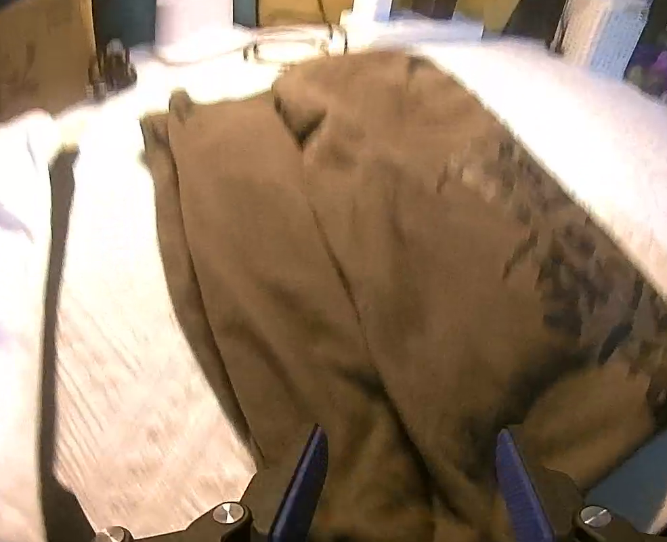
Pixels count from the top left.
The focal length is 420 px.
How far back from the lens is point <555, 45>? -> about 506 mm
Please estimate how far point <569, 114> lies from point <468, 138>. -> about 217 mm
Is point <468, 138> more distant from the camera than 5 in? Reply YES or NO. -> YES
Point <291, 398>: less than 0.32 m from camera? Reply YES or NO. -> YES
